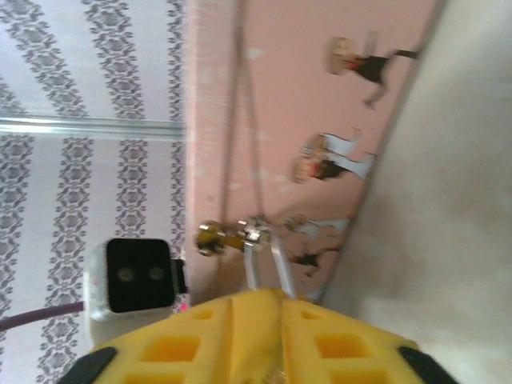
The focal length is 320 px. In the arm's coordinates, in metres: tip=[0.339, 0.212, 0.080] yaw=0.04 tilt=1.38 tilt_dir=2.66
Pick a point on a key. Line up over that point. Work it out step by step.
Key: pixel (283, 268)
Where the gripper would land: (452, 298)
Offset right in the picture ~ -0.028 m
Offset up in the picture ~ 0.008 m
Picture right, in the arm's axes = (cos(yaw), sin(yaw)) = (cos(0.04), sin(0.04)) = (0.999, 0.040)
Picture up, in the arm's axes = (-sin(yaw), cos(yaw)) = (-0.040, 0.999)
Move = offset right * picture right + offset up * picture up = -0.028 * (0.999, 0.040) + 0.008 * (-0.040, 0.999) = (-0.028, 0.007) m
Target = tip + move = (0.339, 0.212) + (-0.028, 0.007) = (0.311, 0.219) m
Length of the move = sqrt((-0.028)**2 + 0.007**2) = 0.029 m
Lined up already (within 0.02 m)? 0.029 >= 0.02, so no
